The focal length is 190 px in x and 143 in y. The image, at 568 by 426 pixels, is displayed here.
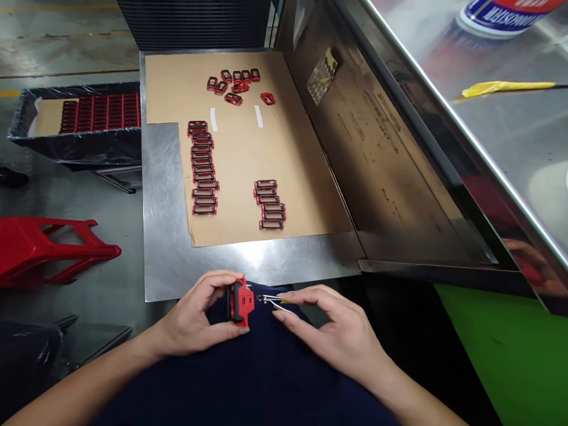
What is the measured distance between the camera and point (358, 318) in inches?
8.97

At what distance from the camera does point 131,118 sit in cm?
64.8

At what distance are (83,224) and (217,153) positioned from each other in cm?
121.1

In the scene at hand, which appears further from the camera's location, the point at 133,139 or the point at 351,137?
the point at 133,139

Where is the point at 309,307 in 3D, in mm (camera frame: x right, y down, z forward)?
(27, 150, 241)

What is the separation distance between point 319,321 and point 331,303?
0.121 ft

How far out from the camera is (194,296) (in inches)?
8.18

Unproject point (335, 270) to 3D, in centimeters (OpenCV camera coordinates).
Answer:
(12.5, 19.9, 54.0)

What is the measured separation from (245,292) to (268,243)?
0.283 meters

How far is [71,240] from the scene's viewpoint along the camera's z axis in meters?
1.062

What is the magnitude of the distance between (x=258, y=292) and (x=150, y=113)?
78.6cm

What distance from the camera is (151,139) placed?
1.656ft

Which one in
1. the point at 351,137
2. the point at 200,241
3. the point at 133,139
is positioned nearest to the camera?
the point at 200,241

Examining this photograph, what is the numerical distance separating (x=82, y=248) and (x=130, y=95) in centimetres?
110.7

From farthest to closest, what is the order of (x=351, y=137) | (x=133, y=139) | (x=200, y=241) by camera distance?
(x=133, y=139) > (x=351, y=137) > (x=200, y=241)

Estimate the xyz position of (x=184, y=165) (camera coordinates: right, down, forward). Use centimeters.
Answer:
(-29.9, -18.9, 50.3)

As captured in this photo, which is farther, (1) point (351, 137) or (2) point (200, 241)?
(1) point (351, 137)

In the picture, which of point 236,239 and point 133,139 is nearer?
point 236,239

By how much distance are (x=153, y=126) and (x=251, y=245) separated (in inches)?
23.31

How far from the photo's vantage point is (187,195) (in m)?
0.486

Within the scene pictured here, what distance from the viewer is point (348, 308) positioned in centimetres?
23.3

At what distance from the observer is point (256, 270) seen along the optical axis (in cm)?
47.6

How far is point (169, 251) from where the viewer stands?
1.441 ft
